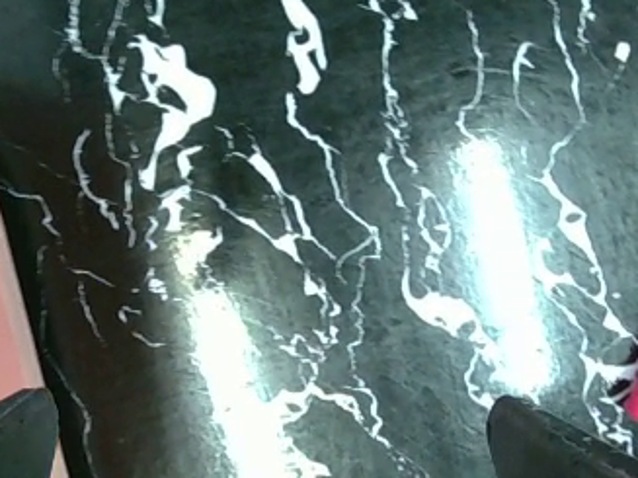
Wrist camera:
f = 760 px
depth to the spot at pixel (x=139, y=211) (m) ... 0.31
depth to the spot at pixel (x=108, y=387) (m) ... 0.32
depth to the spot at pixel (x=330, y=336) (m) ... 0.32
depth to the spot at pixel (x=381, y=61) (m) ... 0.31
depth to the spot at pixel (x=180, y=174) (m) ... 0.31
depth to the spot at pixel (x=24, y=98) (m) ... 0.30
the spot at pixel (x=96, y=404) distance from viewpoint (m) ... 0.32
